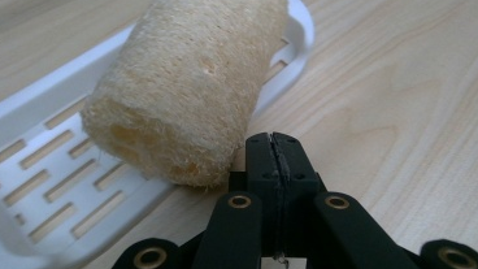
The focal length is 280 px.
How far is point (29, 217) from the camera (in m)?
0.10
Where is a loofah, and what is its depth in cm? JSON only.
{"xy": [187, 81], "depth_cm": 8.8}
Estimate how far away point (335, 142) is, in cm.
12.8
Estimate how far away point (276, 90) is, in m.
0.13
